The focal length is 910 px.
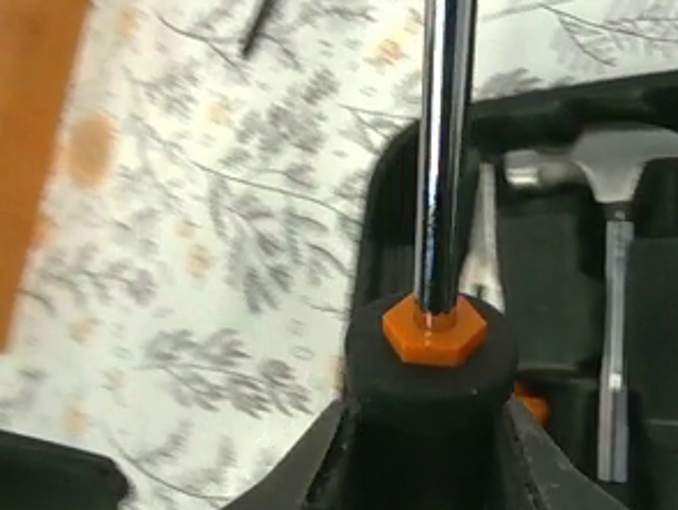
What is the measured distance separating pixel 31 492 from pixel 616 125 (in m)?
0.185

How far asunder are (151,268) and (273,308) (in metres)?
0.083

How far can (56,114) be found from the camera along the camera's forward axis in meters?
0.494

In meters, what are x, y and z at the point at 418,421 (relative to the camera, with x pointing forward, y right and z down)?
(0.120, 0.011, 0.022)

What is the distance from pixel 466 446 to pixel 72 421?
1.221ft

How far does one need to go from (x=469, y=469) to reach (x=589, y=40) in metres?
0.212

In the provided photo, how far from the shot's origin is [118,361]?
44.2cm

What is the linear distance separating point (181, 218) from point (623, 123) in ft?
0.743

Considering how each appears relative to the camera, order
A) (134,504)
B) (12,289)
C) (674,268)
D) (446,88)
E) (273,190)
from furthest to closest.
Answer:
1. (12,289)
2. (134,504)
3. (273,190)
4. (674,268)
5. (446,88)

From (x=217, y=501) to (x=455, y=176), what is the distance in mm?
304

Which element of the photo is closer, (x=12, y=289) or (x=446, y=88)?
(x=446, y=88)

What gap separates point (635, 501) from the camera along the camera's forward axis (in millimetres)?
251

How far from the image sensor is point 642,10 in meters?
0.289

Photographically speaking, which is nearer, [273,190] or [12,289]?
[273,190]

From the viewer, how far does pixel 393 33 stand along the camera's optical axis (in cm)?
35.7

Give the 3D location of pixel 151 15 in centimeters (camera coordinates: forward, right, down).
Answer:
(46.1, -9.1, -11.7)

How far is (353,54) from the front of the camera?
0.369 meters

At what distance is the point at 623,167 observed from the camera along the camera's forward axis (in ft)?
0.851

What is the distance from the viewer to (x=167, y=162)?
437 millimetres

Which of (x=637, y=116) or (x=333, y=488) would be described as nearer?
(x=333, y=488)

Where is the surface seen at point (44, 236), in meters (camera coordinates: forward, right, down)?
(0.496, -0.154, -0.009)

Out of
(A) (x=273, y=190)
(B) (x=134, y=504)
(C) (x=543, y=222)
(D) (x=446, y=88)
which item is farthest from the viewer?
(B) (x=134, y=504)

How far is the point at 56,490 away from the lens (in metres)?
0.205
